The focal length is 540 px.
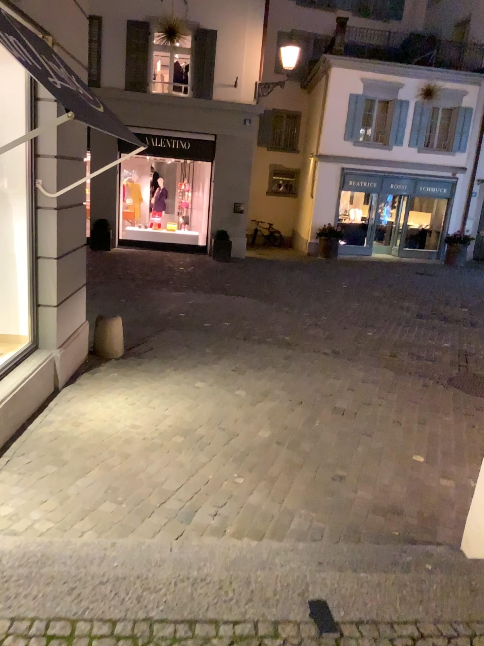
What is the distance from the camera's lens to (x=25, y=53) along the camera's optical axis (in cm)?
261

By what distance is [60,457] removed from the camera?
349 centimetres

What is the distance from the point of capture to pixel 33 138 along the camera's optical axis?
4188mm

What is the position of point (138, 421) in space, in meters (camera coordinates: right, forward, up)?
(-0.79, 4.13, -0.81)

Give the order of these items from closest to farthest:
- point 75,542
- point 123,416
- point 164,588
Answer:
point 164,588, point 75,542, point 123,416

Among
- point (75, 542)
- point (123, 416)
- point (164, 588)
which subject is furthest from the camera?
point (123, 416)

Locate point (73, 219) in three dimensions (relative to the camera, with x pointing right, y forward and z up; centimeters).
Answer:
(-139, 444, 80)

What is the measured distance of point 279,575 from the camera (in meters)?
2.08

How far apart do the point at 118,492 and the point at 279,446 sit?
131 cm

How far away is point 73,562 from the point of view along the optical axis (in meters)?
1.97

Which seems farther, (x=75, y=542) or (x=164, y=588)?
(x=75, y=542)

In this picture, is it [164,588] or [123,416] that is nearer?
[164,588]

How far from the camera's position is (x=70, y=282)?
4699 mm

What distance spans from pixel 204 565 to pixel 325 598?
0.50 metres

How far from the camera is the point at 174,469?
11.4 feet

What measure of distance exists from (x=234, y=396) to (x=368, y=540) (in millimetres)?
2225

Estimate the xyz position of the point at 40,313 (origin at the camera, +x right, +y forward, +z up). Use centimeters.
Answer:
(-166, 443, 2)

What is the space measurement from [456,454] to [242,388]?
1.91 m

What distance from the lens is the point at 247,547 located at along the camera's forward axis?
240 cm

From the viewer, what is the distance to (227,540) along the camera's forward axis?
2561mm

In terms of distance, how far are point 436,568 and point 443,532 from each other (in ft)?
2.86

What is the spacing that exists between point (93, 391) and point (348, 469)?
7.48ft
